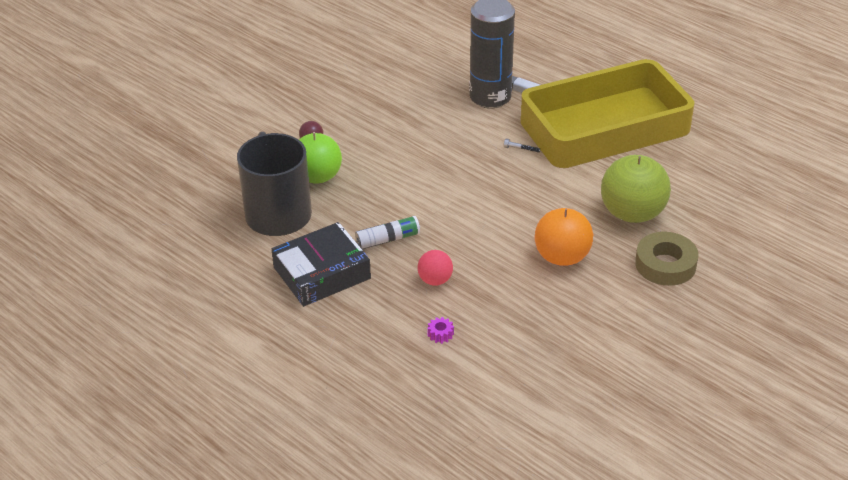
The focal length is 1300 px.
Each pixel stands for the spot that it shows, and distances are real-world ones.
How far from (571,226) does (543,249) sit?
40 millimetres

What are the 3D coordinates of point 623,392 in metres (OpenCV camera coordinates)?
(0.197, 0.150, 1.286)

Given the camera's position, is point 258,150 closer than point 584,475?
No

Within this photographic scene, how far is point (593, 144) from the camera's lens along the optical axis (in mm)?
1539

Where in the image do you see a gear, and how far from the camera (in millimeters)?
(442, 326), 1349 millimeters

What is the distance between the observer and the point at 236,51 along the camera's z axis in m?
1.739

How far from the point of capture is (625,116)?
1617 millimetres

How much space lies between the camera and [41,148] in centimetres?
158.8

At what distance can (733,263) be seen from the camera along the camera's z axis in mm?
1422

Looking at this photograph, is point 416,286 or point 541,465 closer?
point 541,465

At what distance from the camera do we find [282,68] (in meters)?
1.709

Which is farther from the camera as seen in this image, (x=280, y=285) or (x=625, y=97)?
(x=625, y=97)

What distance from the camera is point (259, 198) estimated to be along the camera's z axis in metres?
1.430

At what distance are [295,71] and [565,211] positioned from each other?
1.597ft

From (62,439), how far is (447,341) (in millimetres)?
391

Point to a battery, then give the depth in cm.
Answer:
(387,232), 144.0 cm

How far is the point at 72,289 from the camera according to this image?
4.607ft

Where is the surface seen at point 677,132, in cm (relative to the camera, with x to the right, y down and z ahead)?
(30.8, -13.0, 158.2)

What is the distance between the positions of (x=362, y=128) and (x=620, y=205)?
1.163ft
